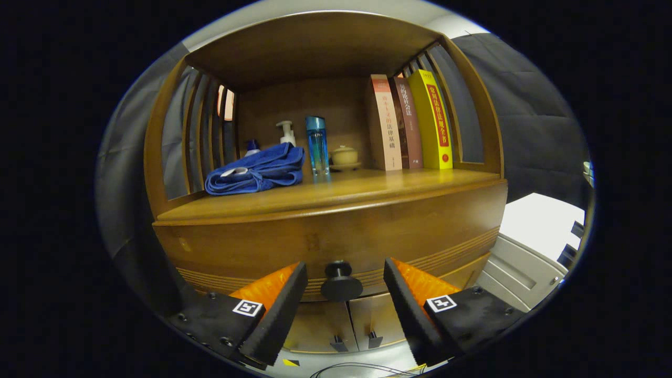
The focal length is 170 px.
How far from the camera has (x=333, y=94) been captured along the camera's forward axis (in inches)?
18.10

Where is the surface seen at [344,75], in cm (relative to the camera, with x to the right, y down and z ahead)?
(1.2, -46.1, 43.4)

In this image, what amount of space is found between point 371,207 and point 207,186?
0.31m

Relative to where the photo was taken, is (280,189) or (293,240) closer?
(293,240)

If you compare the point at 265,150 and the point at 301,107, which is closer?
the point at 265,150

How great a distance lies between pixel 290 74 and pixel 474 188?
1.881 feet

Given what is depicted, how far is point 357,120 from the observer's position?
0.49m

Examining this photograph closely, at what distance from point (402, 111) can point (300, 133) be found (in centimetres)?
30.2

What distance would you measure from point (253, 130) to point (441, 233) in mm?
569

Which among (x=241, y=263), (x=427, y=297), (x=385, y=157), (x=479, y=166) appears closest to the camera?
(x=427, y=297)

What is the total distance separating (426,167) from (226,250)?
41.1 cm

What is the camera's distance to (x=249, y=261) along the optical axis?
15.8cm

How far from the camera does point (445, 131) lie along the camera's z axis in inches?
11.38

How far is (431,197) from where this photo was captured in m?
0.17

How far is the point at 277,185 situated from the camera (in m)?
0.28

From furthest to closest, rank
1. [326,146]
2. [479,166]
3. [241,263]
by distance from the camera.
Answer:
[326,146] → [479,166] → [241,263]

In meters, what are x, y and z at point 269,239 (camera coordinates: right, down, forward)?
(-0.071, 0.050, 0.156)

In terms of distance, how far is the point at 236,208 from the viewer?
166 millimetres

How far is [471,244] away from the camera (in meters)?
0.20

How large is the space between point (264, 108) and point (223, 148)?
0.666ft

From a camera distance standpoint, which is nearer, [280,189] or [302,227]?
[302,227]

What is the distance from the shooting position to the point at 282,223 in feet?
0.51

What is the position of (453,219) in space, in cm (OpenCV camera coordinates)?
(14.2, 3.3, 18.2)
